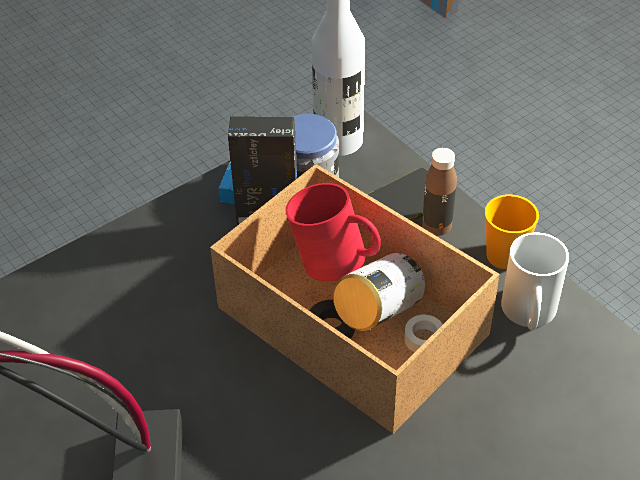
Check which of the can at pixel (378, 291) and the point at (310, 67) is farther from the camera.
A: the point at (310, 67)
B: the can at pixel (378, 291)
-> A
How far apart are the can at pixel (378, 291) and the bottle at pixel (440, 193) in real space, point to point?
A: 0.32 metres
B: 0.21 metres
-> B
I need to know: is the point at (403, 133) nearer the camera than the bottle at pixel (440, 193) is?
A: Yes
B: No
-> B
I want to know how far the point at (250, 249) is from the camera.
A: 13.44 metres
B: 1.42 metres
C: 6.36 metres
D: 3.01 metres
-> B
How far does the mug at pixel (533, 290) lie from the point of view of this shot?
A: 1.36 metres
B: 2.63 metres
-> A
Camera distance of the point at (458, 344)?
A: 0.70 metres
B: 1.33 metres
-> B
